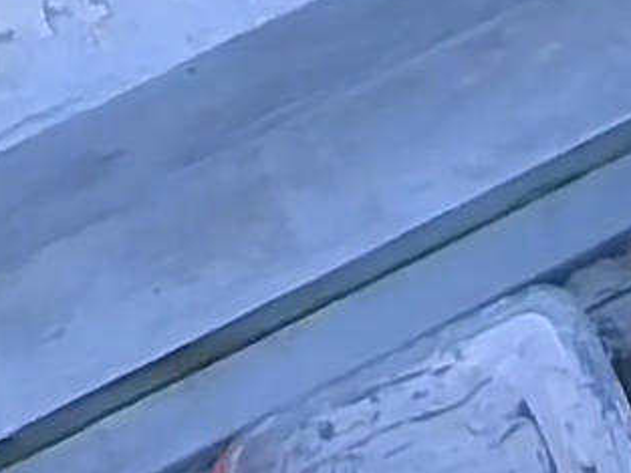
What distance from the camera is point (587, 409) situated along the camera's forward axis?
565 mm

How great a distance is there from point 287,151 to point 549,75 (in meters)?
0.125

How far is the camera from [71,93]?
0.293 meters

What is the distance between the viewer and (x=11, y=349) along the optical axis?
0.562 m

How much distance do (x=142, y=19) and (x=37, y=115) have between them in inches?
1.27

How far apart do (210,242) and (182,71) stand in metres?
0.278

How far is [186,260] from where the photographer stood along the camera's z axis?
1.862ft

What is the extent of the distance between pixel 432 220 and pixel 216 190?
0.320 ft

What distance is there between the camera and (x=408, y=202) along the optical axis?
57.2 cm

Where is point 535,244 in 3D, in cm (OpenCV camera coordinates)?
(14.7, 0.5, 83.5)

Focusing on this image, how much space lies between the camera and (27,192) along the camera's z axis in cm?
31.8

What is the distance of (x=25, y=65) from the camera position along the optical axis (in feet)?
0.967

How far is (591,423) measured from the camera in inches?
22.29

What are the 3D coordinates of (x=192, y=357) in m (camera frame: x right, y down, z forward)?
(-0.055, 0.056, 0.586)

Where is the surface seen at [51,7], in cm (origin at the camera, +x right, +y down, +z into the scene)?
(-5.9, -5.2, 29.7)

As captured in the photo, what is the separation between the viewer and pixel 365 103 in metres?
0.582
